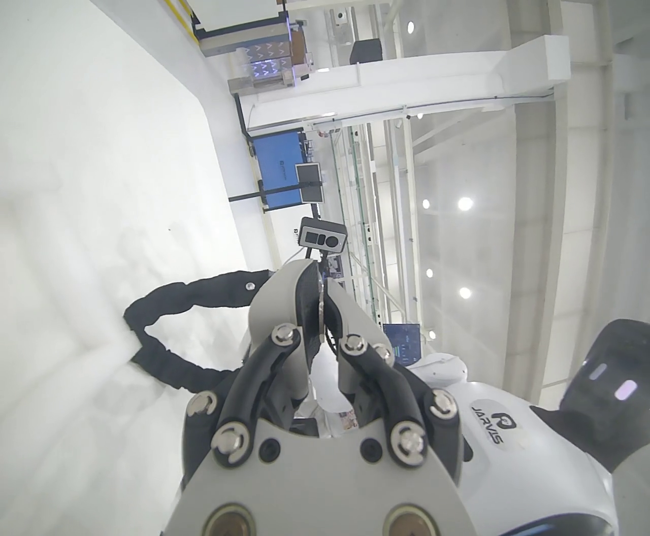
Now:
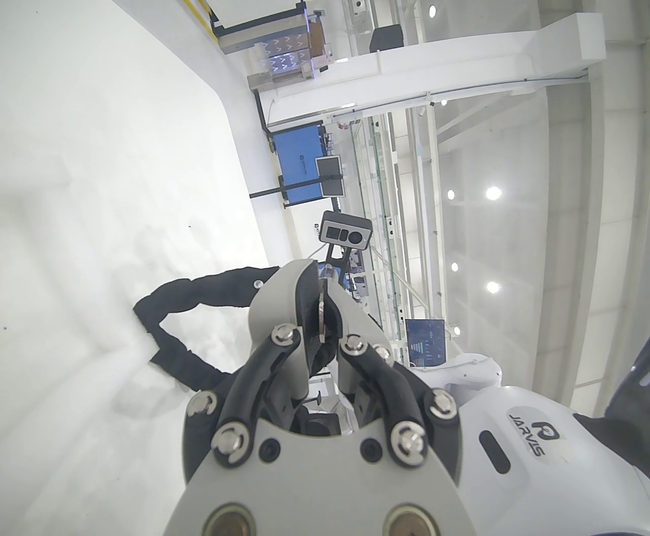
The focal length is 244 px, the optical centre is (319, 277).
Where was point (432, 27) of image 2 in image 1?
[410, 43]
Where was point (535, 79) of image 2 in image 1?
[505, 97]
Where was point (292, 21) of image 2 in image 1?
[274, 29]
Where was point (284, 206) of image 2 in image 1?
[263, 210]
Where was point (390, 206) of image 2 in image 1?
[369, 214]
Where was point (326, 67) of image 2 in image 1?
[307, 75]
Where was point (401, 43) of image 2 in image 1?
[380, 57]
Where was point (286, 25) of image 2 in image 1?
[268, 32]
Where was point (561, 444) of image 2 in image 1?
[518, 432]
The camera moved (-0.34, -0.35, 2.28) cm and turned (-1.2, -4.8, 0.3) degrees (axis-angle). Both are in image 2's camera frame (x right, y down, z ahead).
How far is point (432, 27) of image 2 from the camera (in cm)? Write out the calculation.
In image 1: (410, 43)
Lens distortion: too large to triangulate
Depth ≈ 372.7 cm
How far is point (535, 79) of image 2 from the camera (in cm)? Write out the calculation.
In image 1: (505, 97)
Lens distortion: too large to triangulate
Depth ≈ 295.2 cm
